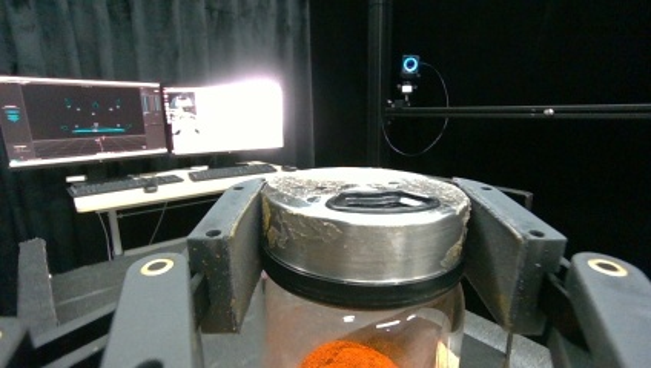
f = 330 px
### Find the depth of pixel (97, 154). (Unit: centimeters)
Roughly 141.8 centimeters.

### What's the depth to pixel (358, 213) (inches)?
It's roughly 3.0 inches from the lens.

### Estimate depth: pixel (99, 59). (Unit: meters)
Depth: 1.604 meters.

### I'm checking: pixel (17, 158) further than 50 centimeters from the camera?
yes

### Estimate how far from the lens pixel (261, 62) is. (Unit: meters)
Depth: 2.026 meters.

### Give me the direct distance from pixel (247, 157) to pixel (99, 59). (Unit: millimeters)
About 856 millimeters.

